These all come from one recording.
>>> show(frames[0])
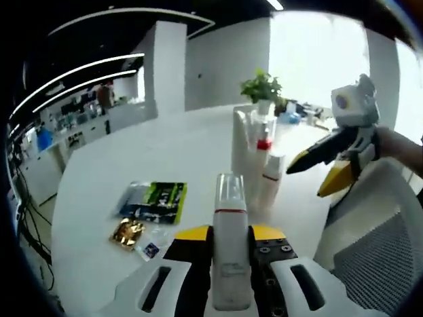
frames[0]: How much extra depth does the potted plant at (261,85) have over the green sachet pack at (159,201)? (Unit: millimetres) It's 649 mm farther away.
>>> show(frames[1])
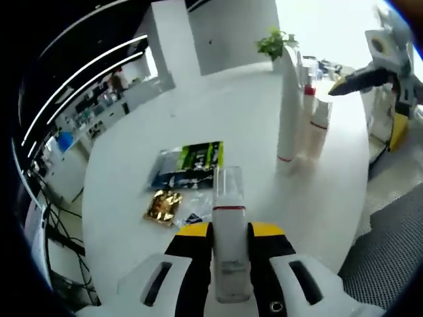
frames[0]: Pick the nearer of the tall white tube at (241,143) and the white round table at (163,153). That's the tall white tube.
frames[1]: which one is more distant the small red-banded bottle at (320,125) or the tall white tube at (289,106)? The small red-banded bottle sits farther back.
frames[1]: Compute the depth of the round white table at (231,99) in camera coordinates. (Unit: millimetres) Close to 479 mm.
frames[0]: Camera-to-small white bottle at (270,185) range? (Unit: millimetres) That's 207 mm.
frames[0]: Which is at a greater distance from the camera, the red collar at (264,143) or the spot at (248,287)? The red collar at (264,143) is more distant.
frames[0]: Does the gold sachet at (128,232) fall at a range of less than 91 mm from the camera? No
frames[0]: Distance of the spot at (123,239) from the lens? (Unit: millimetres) It's about 191 mm away.
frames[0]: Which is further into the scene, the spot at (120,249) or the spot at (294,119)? The spot at (294,119), by depth.
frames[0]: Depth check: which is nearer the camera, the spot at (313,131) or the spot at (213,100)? The spot at (313,131) is closest.
